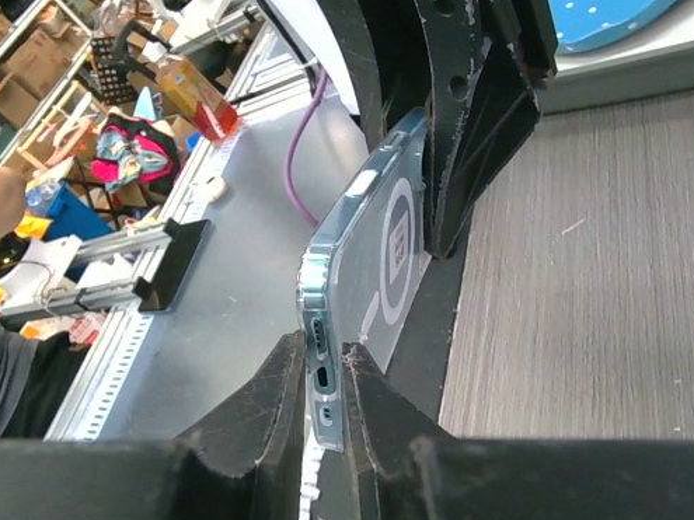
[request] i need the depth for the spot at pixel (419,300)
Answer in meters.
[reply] 0.538 m
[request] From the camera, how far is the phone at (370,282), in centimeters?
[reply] 17.9 cm
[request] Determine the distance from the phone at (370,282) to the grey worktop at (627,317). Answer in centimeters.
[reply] 32.2 cm
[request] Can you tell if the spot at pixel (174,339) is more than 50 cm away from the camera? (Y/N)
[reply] Y
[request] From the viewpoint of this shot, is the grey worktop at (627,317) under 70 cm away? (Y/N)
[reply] Y
